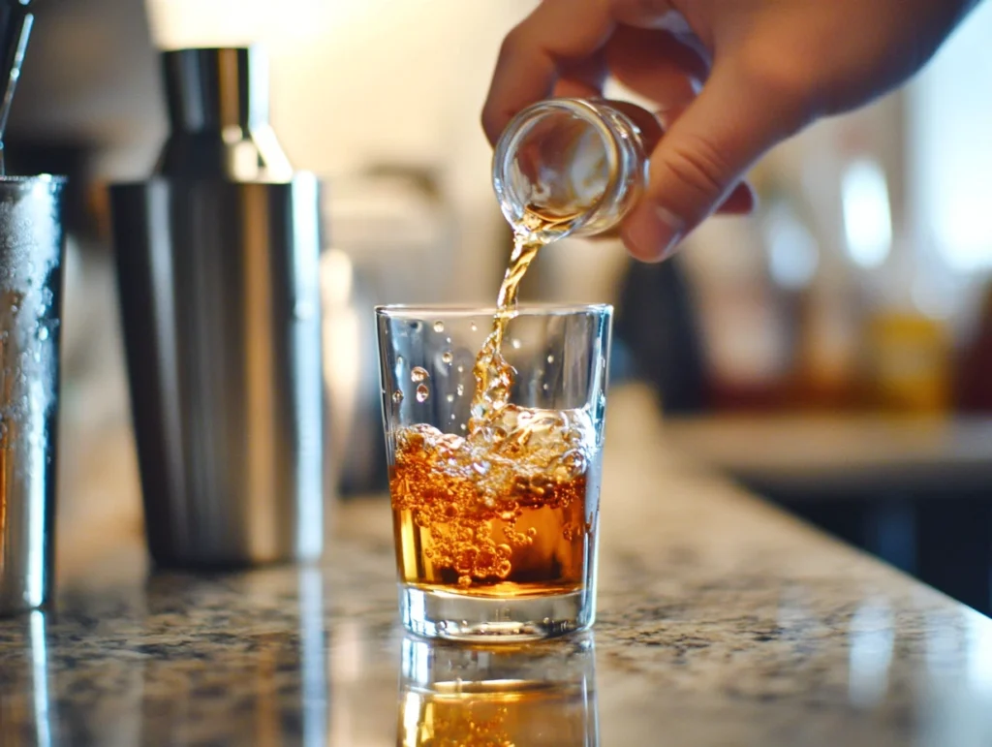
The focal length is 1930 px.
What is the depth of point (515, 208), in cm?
68.4
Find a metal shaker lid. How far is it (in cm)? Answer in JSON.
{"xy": [216, 88], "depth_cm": 73.6}
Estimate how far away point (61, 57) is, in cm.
95.3
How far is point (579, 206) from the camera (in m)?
0.680
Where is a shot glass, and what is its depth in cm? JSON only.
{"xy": [495, 469], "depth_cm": 60.3}
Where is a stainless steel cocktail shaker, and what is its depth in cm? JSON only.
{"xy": [222, 326], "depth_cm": 73.4}
